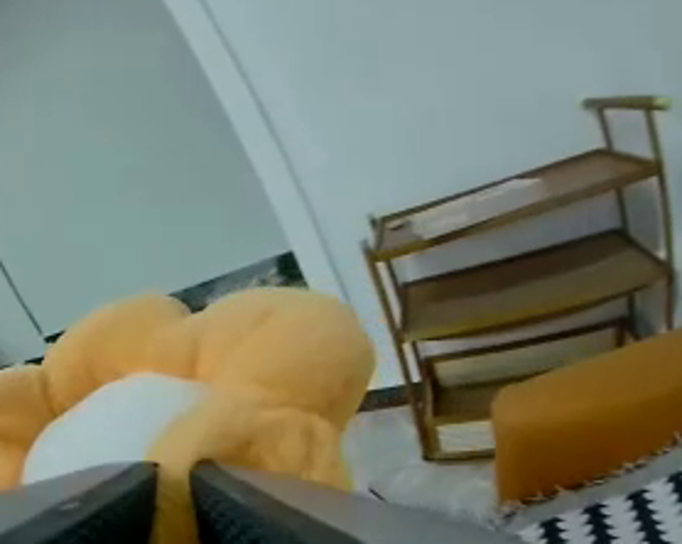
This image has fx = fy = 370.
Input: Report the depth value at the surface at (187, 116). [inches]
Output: Somewhere near 46.4 inches.
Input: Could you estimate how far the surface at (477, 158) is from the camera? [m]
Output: About 1.042 metres from the camera.
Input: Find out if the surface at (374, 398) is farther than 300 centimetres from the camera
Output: No
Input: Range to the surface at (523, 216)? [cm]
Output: The surface at (523, 216) sits about 76.2 centimetres away.
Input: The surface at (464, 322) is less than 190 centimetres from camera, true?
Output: Yes
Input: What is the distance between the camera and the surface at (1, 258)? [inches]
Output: 59.1 inches, roughly.
